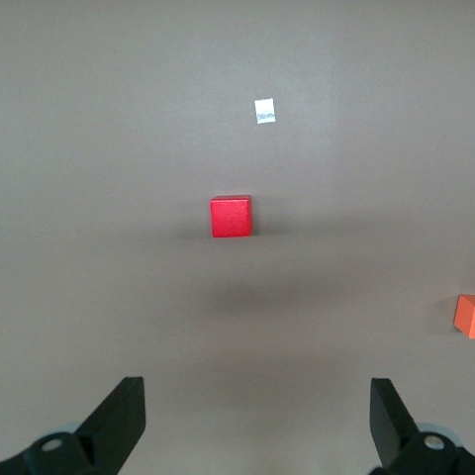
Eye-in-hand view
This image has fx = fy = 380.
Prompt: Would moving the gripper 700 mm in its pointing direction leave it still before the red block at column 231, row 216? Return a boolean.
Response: false

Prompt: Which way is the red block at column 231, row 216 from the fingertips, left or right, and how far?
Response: left 2 in

